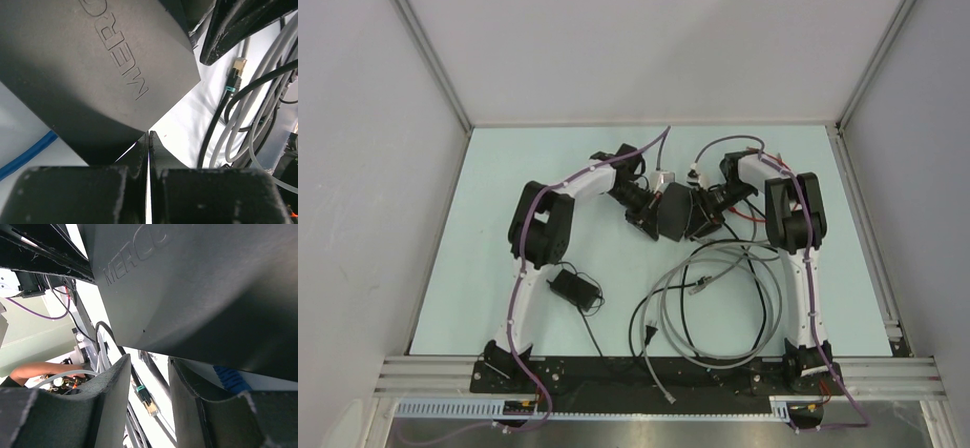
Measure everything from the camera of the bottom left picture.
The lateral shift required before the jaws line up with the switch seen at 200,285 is 2 cm right.
